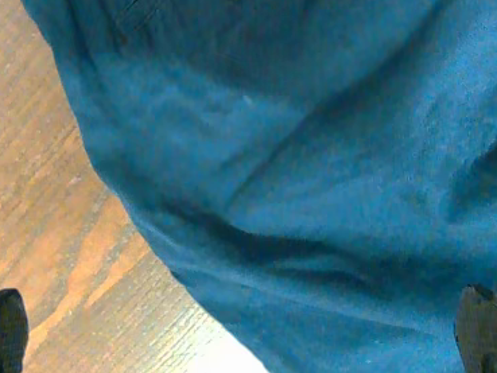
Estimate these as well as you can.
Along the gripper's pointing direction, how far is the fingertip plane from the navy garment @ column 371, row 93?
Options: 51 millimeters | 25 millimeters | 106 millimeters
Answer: 106 millimeters
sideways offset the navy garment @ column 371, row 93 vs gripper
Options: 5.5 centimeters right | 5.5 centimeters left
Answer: 5.5 centimeters right
